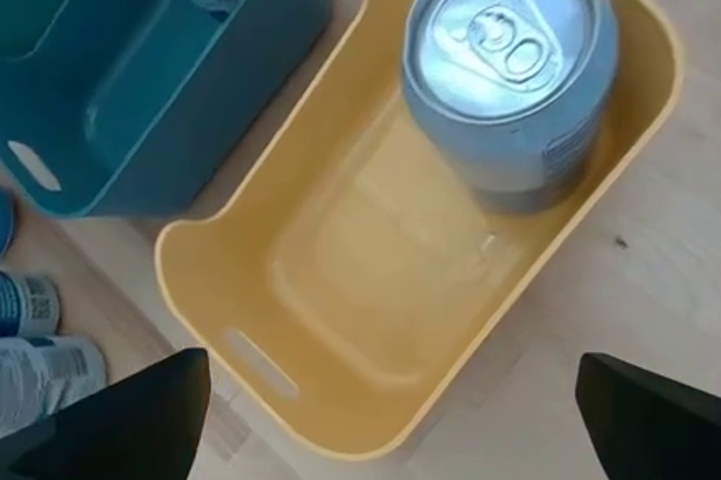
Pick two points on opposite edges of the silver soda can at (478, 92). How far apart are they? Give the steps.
True size: about 5.8 cm
Edges: (404, 92), (607, 92)
Size in pixels = 607 - 404 = 203 px
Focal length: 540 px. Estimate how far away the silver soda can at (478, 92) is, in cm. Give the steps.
Depth = focal length * true size / size in pixels = 540 * 5.8 / 203 = 15.4 cm
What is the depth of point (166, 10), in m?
0.358
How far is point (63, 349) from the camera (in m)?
0.332
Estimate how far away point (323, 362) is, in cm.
28.0
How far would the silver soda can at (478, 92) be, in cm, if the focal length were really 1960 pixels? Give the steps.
Depth = focal length * true size / size in pixels = 1960 * 5.8 / 203 = 56.0 cm
